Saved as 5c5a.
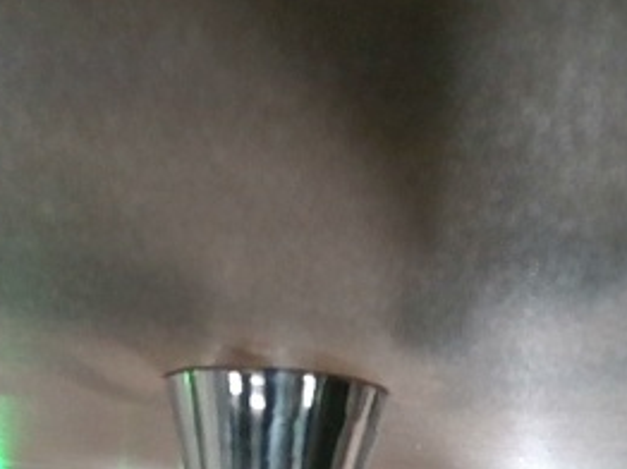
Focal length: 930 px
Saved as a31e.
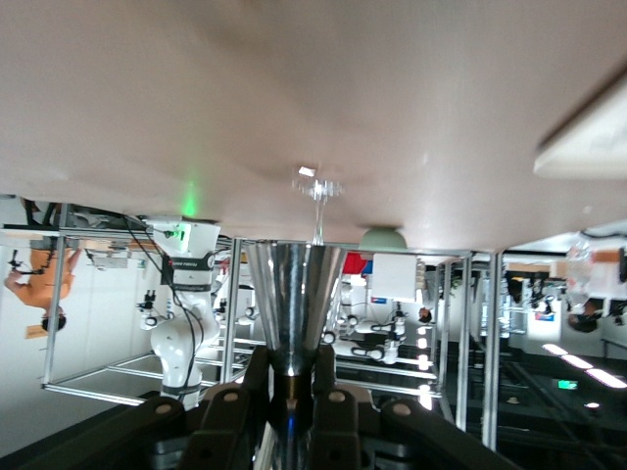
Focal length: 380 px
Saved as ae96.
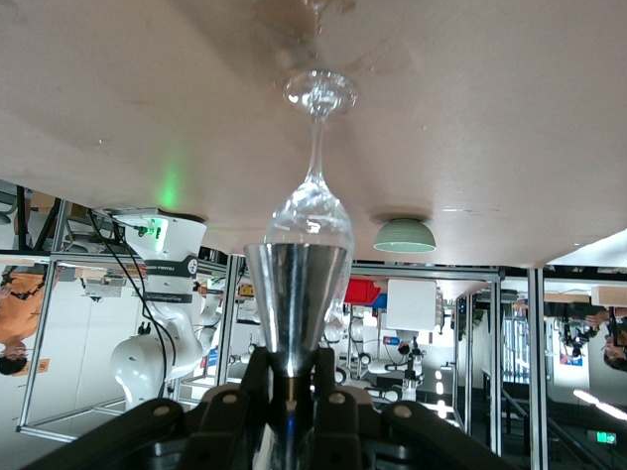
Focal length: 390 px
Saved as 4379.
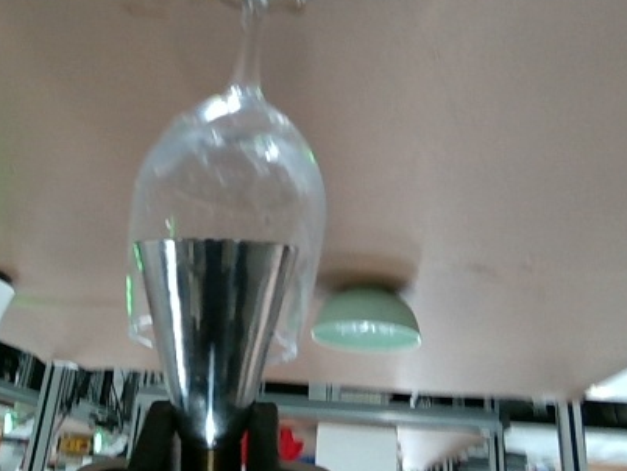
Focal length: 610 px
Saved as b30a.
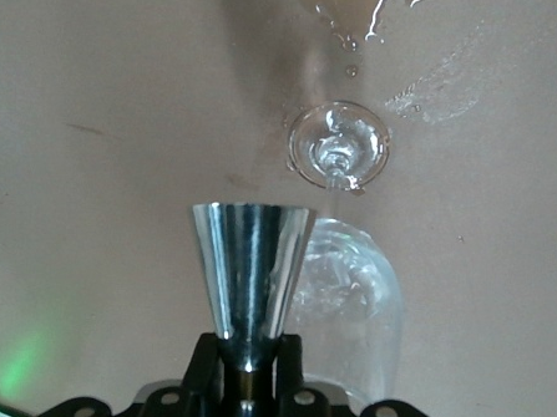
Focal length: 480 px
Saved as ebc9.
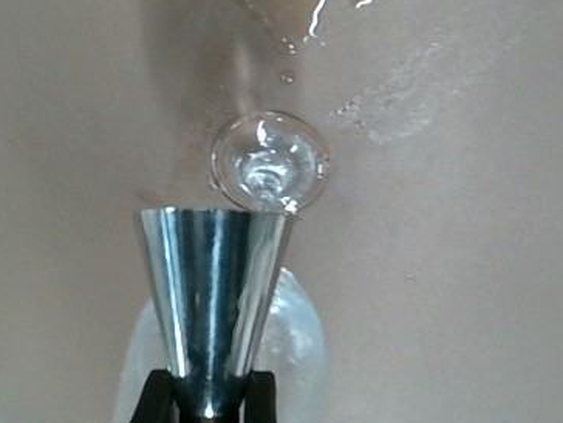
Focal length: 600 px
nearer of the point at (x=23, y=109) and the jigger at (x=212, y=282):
the jigger at (x=212, y=282)
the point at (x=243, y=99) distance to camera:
0.325 metres
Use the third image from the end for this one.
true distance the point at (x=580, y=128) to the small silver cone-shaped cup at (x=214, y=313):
0.362 metres
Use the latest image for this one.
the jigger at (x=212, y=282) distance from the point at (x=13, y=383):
0.466 metres
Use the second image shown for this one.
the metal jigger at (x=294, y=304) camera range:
0.136 metres
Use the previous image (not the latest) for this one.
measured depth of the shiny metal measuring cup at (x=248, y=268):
0.134 metres
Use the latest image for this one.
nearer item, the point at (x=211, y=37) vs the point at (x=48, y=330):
the point at (x=211, y=37)
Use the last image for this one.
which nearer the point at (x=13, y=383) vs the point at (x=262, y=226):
the point at (x=262, y=226)
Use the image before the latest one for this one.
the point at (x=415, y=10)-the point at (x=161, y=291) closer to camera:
the point at (x=415, y=10)
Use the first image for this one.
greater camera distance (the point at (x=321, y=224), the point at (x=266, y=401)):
the point at (x=266, y=401)
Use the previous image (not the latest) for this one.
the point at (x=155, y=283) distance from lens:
0.460 metres
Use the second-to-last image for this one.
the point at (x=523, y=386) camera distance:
0.469 metres
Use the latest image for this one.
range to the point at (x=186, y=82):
0.322 metres
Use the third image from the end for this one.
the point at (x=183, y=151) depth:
0.233 metres
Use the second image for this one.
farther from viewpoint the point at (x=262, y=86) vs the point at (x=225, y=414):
the point at (x=262, y=86)
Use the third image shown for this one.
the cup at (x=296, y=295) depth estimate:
0.143 metres
